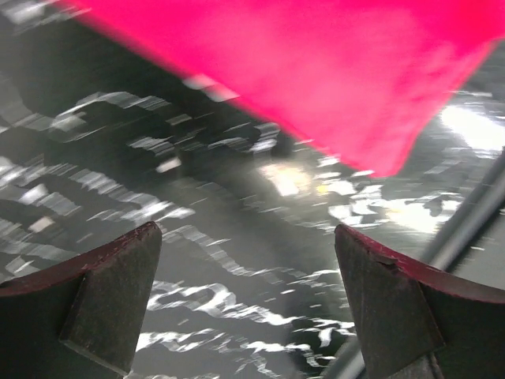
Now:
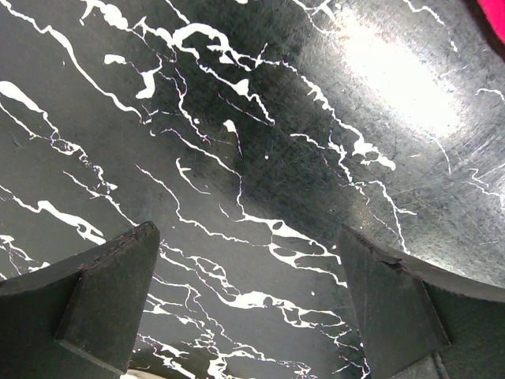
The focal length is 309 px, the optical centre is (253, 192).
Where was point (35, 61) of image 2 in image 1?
out of view
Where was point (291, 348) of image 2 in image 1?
[192, 366]
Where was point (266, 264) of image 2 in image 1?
hidden
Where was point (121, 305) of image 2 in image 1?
on the gripper
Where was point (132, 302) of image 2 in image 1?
on the gripper
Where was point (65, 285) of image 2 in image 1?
on the gripper
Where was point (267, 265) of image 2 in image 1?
hidden
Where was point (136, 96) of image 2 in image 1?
out of view
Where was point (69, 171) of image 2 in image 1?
out of view
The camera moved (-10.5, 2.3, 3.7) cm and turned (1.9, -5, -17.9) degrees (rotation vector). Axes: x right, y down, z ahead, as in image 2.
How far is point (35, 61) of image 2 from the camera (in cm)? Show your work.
In image 1: out of view, so can't triangulate
Estimated depth ≈ 16.2 cm
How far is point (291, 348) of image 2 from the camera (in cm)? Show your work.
In image 1: (192, 366)
Lens distortion: small
Corrected for the turn = (192, 366) rotated by (-1.9, 5, 17.9) degrees = (167, 353)
Shift in x = 167 - 291 = -124 px
Pixels from centre = 167 - 253 = -86 px
Depth = (focal length · move right - pixels from centre · move ahead) / shift = (309 · (-10.5) - (-86) · 3.7) / (-124) = (-3244.5 - (-318.2)) / (-124) = -2926.3 / (-124) = 23.6 cm
